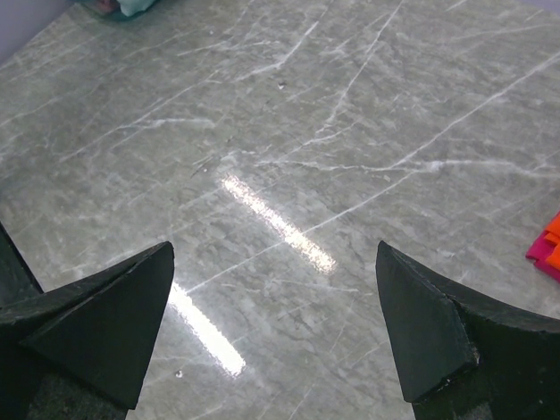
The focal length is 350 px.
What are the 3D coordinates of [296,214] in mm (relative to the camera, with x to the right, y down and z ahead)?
(20, 5, 413)

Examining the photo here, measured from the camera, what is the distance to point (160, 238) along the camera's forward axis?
0.442m

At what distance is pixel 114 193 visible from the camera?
485mm

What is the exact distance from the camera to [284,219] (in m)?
0.415

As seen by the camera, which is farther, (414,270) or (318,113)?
(318,113)

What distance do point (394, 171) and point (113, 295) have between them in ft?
1.189

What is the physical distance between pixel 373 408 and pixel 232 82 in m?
0.446

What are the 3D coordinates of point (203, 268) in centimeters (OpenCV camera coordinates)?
(-9.0, 6.8, 41.3)

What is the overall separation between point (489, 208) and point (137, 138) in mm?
468

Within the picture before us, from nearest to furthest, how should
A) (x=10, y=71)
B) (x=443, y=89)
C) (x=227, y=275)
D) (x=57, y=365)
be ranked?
(x=57, y=365) < (x=227, y=275) < (x=443, y=89) < (x=10, y=71)

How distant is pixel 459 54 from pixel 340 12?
18.7cm

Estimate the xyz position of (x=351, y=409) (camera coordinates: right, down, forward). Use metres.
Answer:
(0.067, 0.187, 0.326)

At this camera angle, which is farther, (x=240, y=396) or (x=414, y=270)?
(x=240, y=396)

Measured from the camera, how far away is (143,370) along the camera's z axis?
120 mm

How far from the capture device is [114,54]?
601mm

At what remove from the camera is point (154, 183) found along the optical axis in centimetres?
47.7

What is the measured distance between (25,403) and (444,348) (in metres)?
0.091

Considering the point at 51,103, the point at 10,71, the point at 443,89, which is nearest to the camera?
the point at 443,89

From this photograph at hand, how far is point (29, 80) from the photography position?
0.626 metres

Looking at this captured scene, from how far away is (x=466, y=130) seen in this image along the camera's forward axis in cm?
40.6

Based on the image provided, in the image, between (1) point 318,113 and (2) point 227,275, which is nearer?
(2) point 227,275

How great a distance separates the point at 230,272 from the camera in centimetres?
40.4
